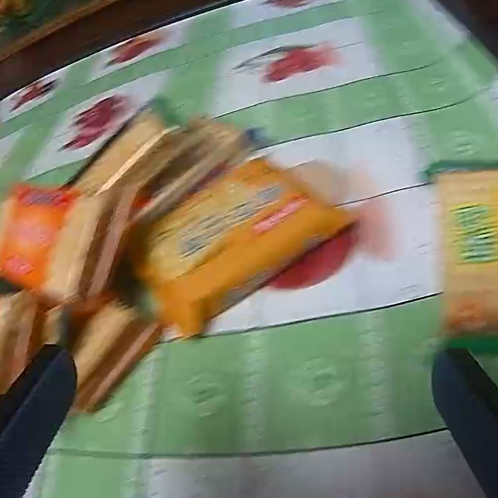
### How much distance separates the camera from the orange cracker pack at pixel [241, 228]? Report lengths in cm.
21.1 cm.

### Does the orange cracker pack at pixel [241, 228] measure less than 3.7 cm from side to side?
Nope.

